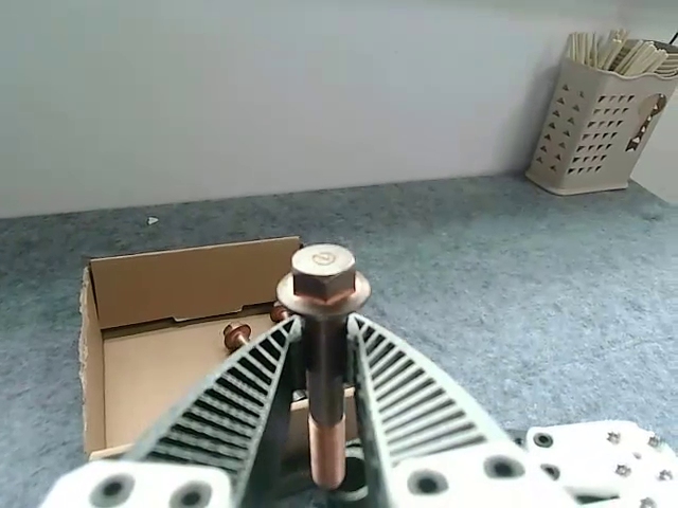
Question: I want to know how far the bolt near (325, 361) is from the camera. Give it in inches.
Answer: 5 inches.

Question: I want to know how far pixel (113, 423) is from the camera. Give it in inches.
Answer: 11 inches.

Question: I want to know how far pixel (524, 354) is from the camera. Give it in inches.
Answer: 15 inches.

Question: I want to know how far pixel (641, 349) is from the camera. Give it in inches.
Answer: 16 inches.

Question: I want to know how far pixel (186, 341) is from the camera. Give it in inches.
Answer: 13 inches.

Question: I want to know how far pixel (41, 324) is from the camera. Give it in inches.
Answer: 13 inches.

